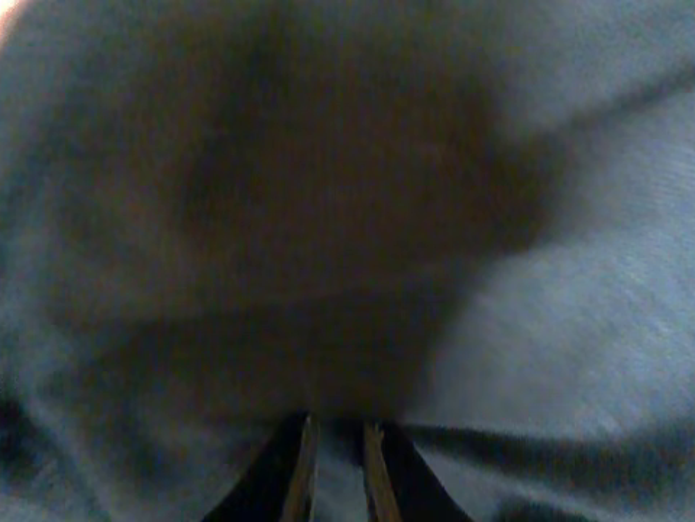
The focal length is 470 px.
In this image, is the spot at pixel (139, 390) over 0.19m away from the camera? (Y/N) N.
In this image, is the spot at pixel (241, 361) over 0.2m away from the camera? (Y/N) N.
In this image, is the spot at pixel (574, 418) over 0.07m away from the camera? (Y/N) Y.
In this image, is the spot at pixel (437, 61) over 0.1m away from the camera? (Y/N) N.
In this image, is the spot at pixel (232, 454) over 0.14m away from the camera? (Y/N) N.
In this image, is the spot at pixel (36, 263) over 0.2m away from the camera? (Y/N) N.
